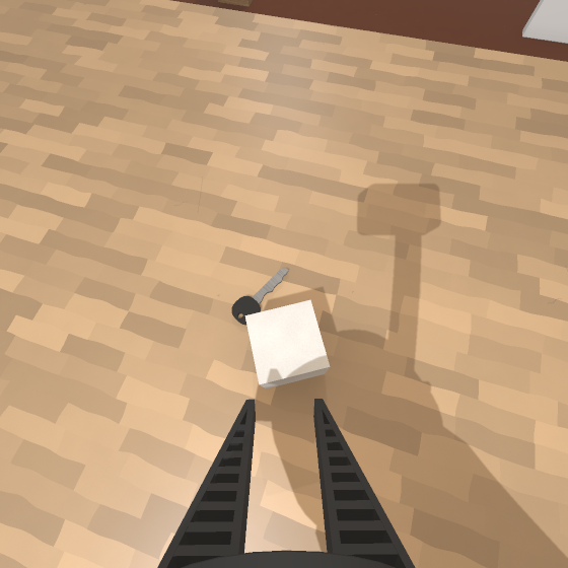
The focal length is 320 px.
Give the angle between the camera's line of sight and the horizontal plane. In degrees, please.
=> 69°
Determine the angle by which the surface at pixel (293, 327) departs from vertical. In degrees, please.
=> 90°
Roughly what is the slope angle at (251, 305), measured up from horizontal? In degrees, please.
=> 1°
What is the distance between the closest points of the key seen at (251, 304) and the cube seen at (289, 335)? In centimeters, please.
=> 0.6cm
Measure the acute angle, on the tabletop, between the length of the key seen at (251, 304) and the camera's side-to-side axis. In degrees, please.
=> 46°
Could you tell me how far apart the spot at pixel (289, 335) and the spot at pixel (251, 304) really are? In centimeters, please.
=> 5.5cm
